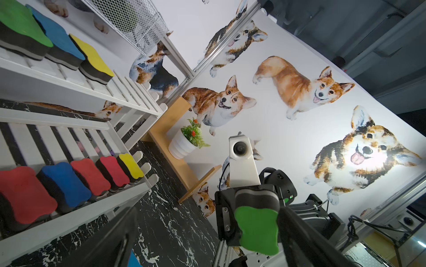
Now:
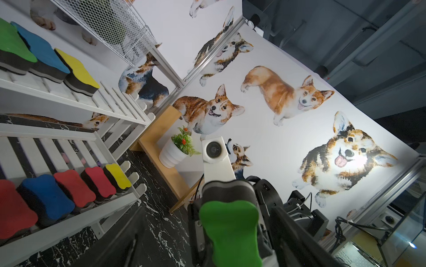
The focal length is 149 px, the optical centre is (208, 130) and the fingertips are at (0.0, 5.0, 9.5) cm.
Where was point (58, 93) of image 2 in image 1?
[73, 80]
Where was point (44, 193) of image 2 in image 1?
[63, 180]
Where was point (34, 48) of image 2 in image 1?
[50, 33]
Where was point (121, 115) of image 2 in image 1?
[134, 105]
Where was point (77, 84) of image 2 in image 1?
[92, 72]
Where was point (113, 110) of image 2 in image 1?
[127, 99]
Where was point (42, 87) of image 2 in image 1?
[58, 73]
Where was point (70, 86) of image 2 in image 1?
[85, 74]
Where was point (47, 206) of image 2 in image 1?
[65, 193]
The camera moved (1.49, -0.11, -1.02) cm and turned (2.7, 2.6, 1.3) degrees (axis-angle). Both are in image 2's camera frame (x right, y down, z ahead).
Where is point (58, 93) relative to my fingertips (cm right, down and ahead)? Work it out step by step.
In image 1: (73, 80)
Lens distortion: small
Without the rotation = (73, 80) rotated by (-2.7, -2.6, -1.3) degrees = (61, 89)
Shift in y = 89 - 93 = -4 px, too small to triangulate
Depth: about 18.2 cm
Right of the camera: about -18.4 cm
Down from the camera: about -4.3 cm
Offset = (right, down, depth) - fingertips = (-18.4, -4.3, 18.2) - (0.0, 5.0, 9.5) = (-18.4, -9.3, 8.7) cm
Between the fingers? no
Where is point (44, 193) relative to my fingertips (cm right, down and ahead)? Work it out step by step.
In image 1: (63, 180)
Lens distortion: small
Without the rotation = (63, 180) rotated by (-2.7, -2.6, -1.3) degrees = (48, 194)
Shift in x = 48 - 44 = 4 px, too small to triangulate
Depth: about 21.1 cm
Right of the camera: about -23.2 cm
Down from the camera: about 8.4 cm
Offset = (right, down, depth) - fingertips = (-23.2, 8.4, 21.1) - (0.0, 5.0, 9.5) = (-23.2, 3.4, 11.6) cm
Between the fingers? no
